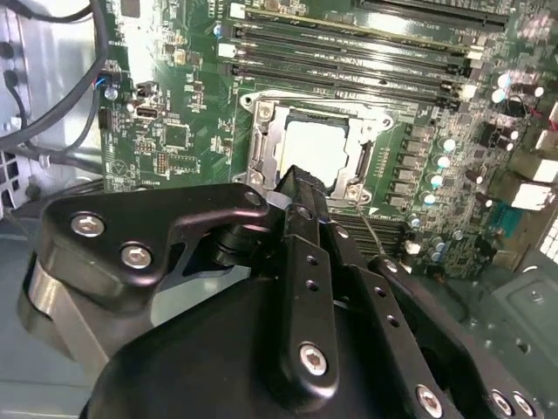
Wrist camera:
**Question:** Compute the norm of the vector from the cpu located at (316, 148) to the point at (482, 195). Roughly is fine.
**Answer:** Roughly 13 cm.

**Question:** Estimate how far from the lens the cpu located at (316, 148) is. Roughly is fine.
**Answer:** Maybe 24 cm.

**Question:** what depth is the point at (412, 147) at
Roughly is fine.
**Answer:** It's about 24 cm away.

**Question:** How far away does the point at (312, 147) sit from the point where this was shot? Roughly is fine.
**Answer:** Approximately 24 cm.

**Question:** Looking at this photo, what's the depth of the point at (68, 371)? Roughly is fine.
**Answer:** I'd say 17 cm.

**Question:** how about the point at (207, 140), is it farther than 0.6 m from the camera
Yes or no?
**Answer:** No

